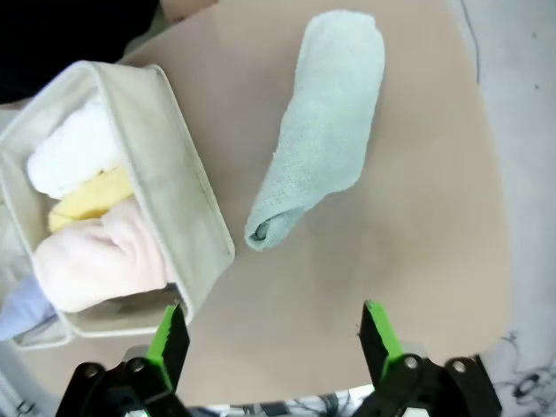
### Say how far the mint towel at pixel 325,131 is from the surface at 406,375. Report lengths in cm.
16.3 cm.

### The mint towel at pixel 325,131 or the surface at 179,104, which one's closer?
The mint towel at pixel 325,131.

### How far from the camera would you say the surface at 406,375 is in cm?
8.3 cm.

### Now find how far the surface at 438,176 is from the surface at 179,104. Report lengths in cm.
32.5 cm.

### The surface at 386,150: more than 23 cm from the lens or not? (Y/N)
Y.

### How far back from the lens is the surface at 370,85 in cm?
28.2 cm.

